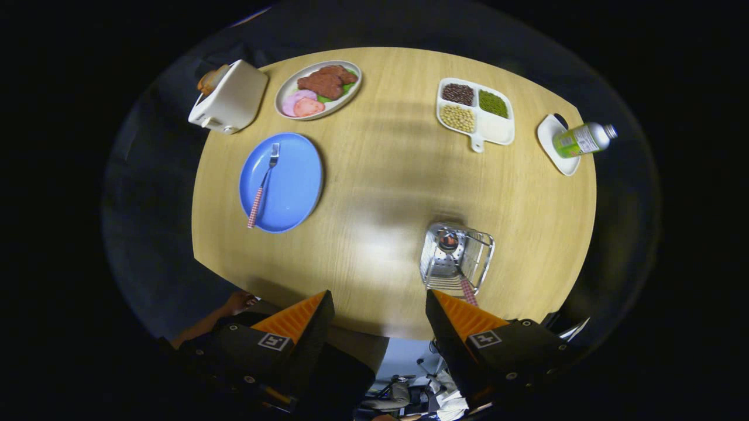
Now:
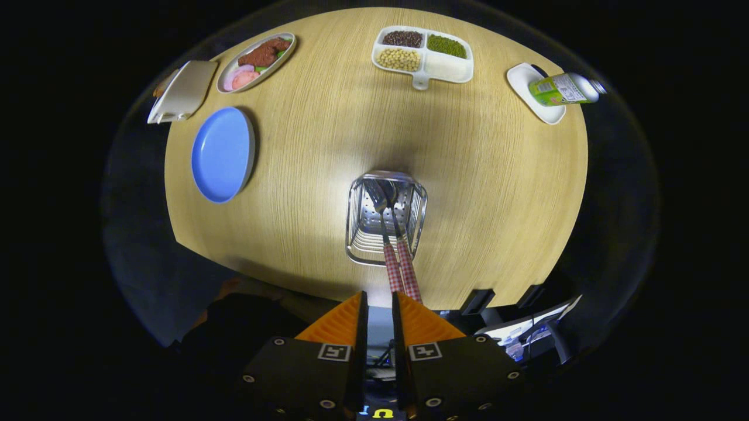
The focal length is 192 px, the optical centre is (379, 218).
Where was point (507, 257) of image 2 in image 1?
[532, 292]
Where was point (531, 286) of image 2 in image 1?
[548, 314]
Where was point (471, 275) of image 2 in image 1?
[503, 307]
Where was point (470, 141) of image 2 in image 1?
[510, 197]
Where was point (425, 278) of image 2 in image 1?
hidden
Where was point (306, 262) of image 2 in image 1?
[354, 300]
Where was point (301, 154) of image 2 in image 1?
[369, 199]
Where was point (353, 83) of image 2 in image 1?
[420, 137]
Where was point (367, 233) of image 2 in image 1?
[430, 276]
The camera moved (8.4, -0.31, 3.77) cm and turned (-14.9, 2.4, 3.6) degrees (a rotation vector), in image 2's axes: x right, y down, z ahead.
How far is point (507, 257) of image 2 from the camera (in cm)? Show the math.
In image 1: (532, 292)
Lens distortion: too large to triangulate
Depth: about 29.3 cm
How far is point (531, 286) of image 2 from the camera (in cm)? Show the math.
In image 1: (548, 314)
Lens distortion: too large to triangulate
Depth: about 31.6 cm
